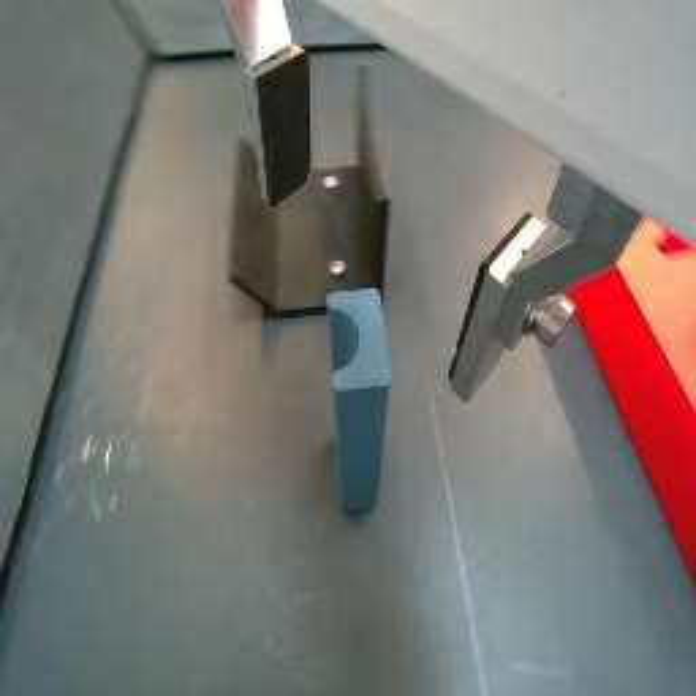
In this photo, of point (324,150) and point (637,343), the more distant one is point (324,150).
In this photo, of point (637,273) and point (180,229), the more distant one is point (180,229).
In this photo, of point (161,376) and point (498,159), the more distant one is point (498,159).
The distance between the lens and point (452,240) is 0.34 metres.
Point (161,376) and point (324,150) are 0.22 metres apart.
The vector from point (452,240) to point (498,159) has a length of 0.10 metres.
